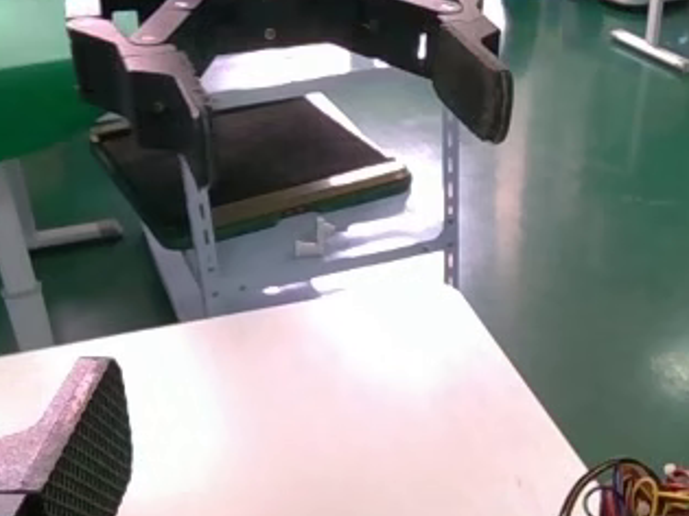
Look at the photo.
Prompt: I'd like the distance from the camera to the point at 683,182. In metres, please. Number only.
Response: 2.889

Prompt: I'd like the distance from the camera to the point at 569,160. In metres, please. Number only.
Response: 3.055

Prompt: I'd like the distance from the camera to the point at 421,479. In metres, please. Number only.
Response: 0.867

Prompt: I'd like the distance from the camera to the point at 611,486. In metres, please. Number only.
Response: 0.443

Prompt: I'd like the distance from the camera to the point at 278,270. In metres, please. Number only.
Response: 1.777

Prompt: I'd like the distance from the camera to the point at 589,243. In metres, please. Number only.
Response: 2.604

